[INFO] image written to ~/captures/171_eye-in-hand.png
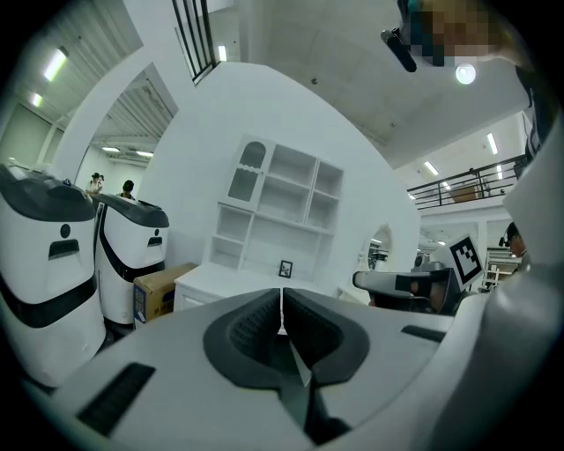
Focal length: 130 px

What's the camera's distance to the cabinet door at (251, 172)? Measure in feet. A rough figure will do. approximately 4 feet
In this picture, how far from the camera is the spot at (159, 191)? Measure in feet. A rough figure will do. approximately 4 feet
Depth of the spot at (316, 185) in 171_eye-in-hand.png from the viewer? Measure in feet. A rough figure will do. approximately 5 feet
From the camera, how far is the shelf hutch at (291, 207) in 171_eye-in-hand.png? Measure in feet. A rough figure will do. approximately 5 feet
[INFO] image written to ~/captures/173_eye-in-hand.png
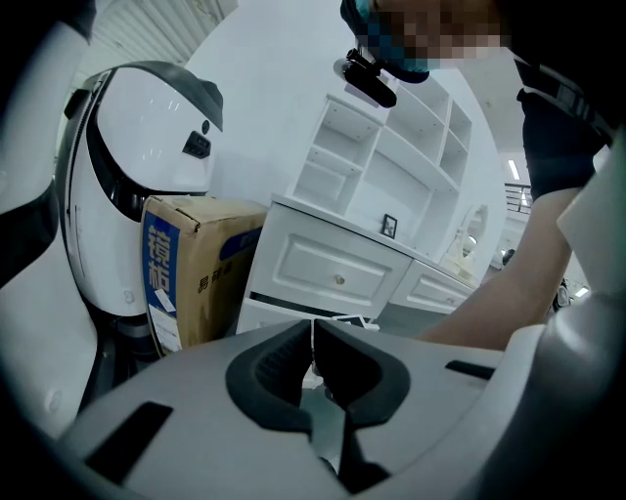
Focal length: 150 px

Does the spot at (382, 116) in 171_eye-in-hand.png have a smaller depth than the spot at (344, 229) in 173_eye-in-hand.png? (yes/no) no
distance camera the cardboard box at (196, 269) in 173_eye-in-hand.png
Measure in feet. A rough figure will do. approximately 1 foot
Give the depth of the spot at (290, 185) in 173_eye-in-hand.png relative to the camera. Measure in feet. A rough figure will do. approximately 2 feet
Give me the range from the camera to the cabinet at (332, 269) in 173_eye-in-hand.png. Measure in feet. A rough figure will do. approximately 1 foot
